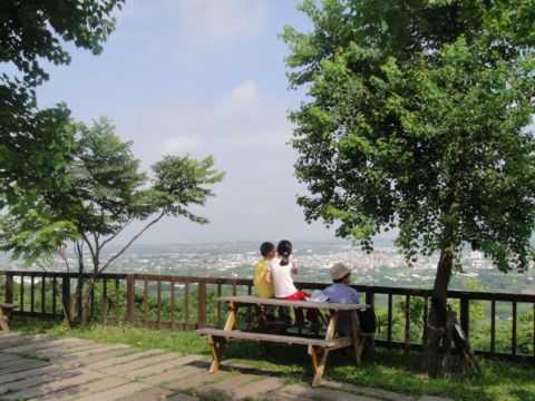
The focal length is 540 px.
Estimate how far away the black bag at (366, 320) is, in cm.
672.7
